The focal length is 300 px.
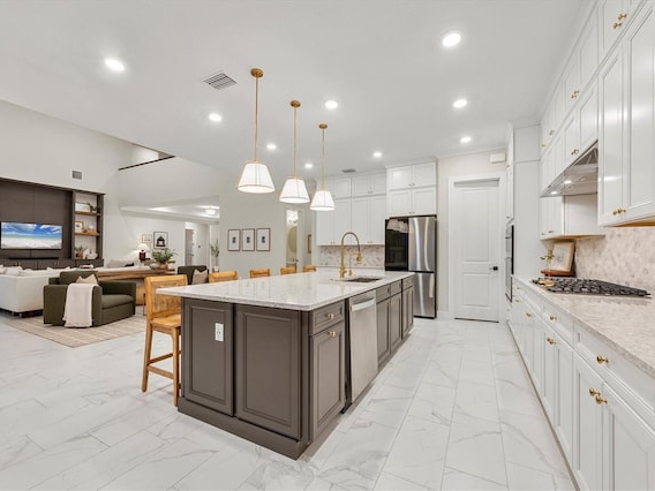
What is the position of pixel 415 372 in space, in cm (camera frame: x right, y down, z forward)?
(89, 128, 304)

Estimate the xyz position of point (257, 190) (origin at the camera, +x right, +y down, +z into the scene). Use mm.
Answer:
(-621, -490, 2714)

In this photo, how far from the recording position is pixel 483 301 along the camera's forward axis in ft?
16.6

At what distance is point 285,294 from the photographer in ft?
6.95

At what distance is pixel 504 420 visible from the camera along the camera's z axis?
2179 millimetres

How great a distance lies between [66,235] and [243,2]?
10.5 metres

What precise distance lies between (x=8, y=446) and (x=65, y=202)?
1016 centimetres

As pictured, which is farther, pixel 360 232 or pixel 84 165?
pixel 84 165

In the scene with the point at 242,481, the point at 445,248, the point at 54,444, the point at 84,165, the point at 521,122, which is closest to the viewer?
the point at 242,481

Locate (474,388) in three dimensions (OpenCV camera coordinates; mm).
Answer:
(1305, 1272, 2673)

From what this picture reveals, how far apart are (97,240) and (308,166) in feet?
27.5

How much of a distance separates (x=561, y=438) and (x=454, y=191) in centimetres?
419

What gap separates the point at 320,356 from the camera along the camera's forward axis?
1.87m

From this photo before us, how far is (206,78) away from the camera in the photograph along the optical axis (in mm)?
2957

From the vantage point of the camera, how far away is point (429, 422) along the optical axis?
2168 millimetres

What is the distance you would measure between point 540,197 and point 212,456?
4205 mm

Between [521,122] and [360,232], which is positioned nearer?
[521,122]

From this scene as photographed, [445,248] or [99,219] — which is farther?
[99,219]

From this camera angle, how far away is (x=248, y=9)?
212 cm

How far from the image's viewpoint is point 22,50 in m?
2.53

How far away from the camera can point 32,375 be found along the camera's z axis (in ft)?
9.67

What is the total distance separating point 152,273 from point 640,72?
8525 millimetres

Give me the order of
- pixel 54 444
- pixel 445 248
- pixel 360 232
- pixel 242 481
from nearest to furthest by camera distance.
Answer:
pixel 242 481
pixel 54 444
pixel 445 248
pixel 360 232
